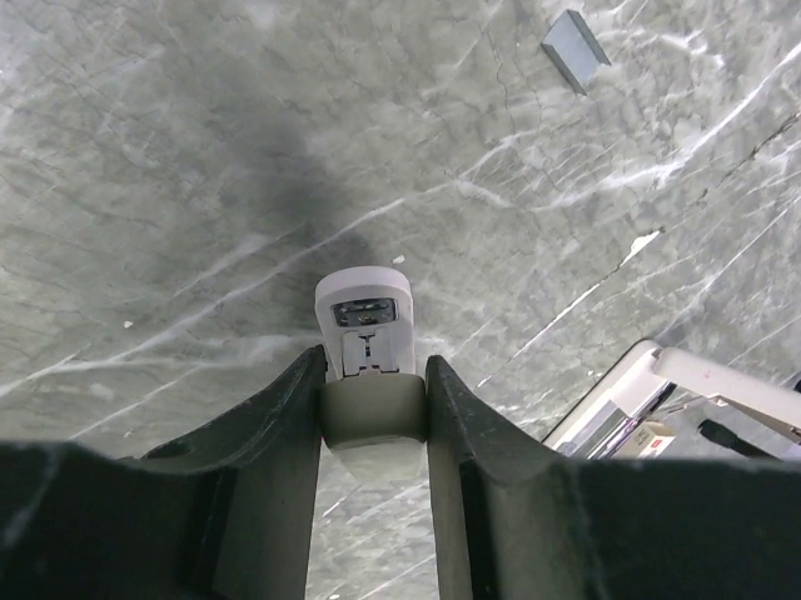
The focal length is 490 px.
- does the tool need to go right to center on the small grey ridged block
Yes or no?
- yes
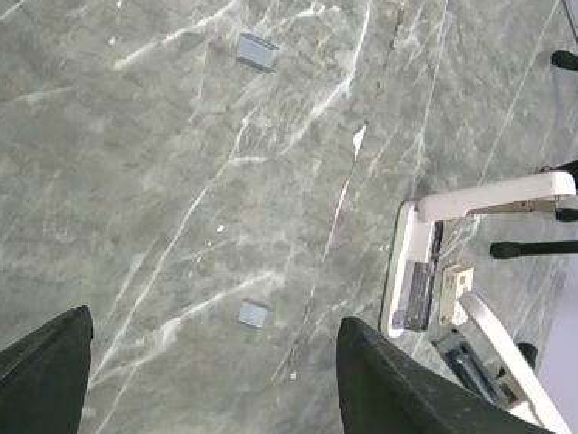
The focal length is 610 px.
- does the tool need to go right to center on the small grey ridged block seen at column 256, row 51
Yes or no?
- yes
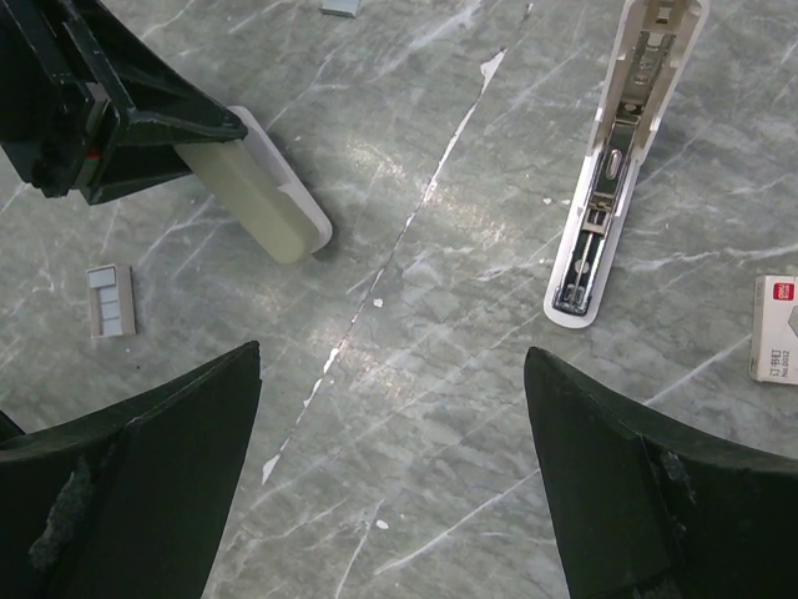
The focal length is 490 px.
- does the tool need to go right to center on the tan box seen at column 774, row 342
Yes or no?
- yes
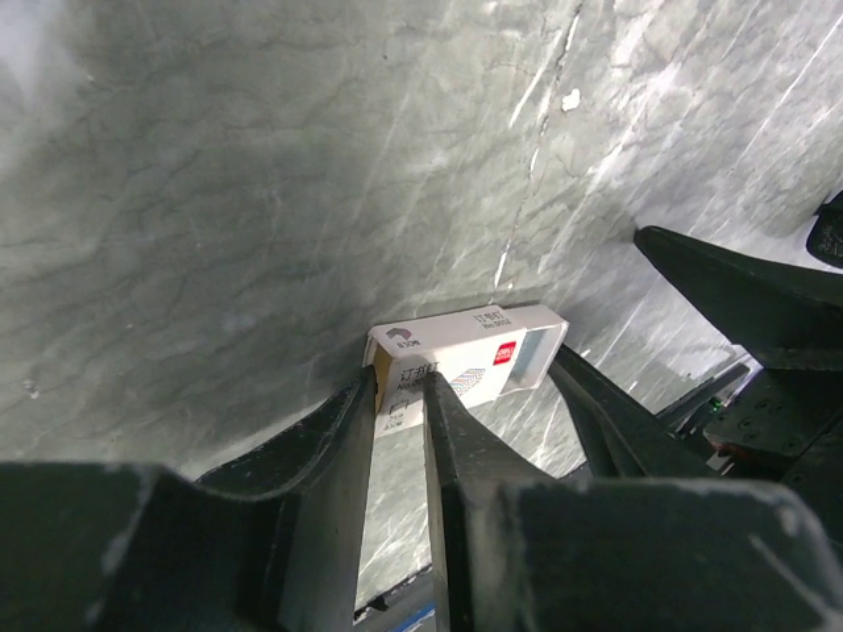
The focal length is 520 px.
- does the tool need to go right to center on the box seen at column 490, row 349
Yes or no?
- yes
